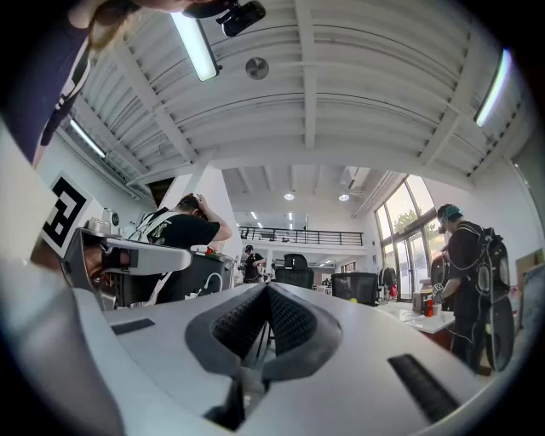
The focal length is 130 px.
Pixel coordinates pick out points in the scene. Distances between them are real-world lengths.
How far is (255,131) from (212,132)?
0.635m

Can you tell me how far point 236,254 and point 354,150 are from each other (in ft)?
14.557

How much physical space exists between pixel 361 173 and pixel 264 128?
4741mm

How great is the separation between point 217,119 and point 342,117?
1539mm

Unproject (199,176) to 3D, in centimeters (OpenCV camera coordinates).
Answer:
(-95.5, -59.6, 156.2)

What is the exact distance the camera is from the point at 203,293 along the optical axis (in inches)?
47.88

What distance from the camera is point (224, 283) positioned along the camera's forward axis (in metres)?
1.425

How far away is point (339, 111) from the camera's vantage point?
107.5 cm

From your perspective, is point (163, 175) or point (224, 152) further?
point (163, 175)

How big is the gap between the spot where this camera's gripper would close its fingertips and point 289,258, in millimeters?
1334

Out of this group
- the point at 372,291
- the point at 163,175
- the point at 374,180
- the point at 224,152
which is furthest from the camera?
the point at 374,180

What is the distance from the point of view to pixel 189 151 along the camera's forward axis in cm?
171.8

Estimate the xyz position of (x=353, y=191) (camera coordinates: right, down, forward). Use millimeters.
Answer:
(4010, -1420, 5464)

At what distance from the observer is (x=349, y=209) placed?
637.4 cm

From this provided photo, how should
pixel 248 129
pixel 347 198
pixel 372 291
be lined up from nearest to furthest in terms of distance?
1. pixel 372 291
2. pixel 248 129
3. pixel 347 198

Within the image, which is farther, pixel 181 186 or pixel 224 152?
pixel 181 186

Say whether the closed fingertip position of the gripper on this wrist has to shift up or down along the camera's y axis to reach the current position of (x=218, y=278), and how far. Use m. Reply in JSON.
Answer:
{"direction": "down", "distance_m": 0.620}

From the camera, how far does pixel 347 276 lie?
3.693ft

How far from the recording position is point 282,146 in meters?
1.525

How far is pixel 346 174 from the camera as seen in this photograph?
184.86 inches

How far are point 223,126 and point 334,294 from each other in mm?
2455

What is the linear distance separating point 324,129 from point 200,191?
177.3cm

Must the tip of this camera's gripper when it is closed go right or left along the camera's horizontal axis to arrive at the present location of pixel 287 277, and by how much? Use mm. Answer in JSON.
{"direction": "right", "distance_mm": 197}

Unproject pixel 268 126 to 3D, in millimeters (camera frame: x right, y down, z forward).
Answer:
(-21, -1193, 1412)

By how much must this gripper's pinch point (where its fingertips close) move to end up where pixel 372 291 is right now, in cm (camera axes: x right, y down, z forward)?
(101.2, 64.6, 86.4)

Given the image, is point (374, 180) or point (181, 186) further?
point (374, 180)

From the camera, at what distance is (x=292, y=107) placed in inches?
45.46
